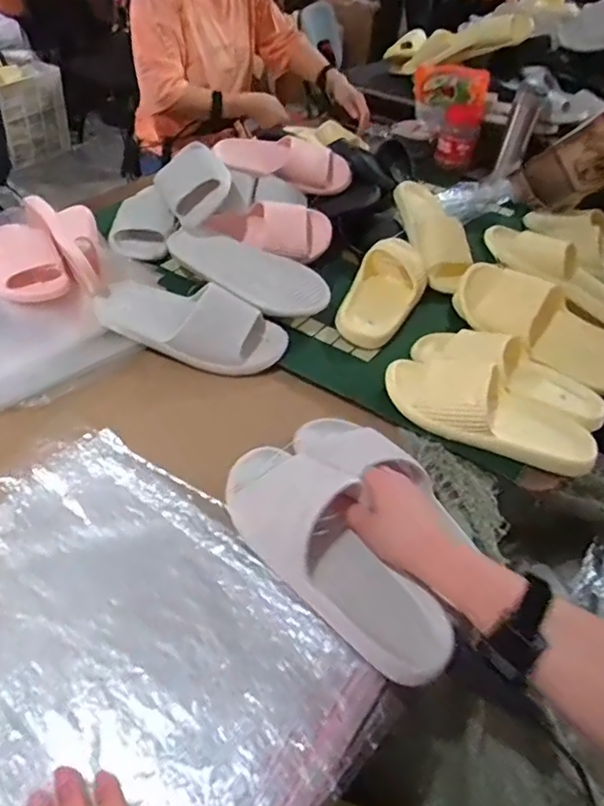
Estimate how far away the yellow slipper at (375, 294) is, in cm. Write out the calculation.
Edge pixels: (409, 243), (357, 347)
Actual span across the view ≈ 18.1 cm
Span in pixels = √((409 - 357)² + (347 - 243)²) = 116 px
Focal length ≈ 580 px
Distance = focal length · actual span / span in pixels = 580 · 18.1 / 116 = 90.5 cm
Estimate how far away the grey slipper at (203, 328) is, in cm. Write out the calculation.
Edge pixels: (109, 285), (280, 359)
Actual span across the view ≈ 26.3 cm
Span in pixels = √((280 - 109)² + (359 - 285)²) = 186 px
Distance = focal length · actual span / span in pixels = 580 · 26.3 / 186 = 82.0 cm
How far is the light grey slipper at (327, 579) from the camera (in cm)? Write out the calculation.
Edge pixels: (241, 457), (448, 664)
Actual span across the view ≈ 28.2 cm
Span in pixels = √((448 - 241)² + (664 - 457)²) = 293 px
Distance = focal length · actual span / span in pixels = 580 · 28.2 / 293 = 55.8 cm
